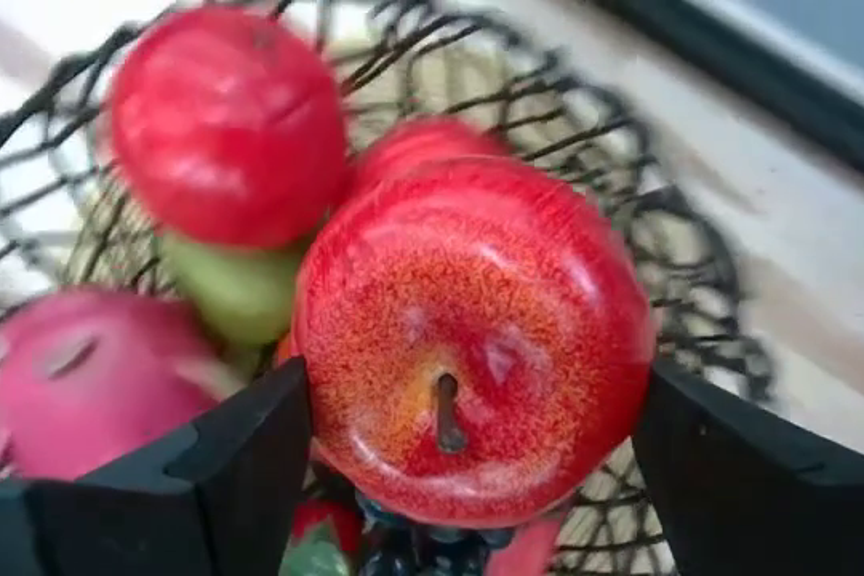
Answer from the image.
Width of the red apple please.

around 6.8cm

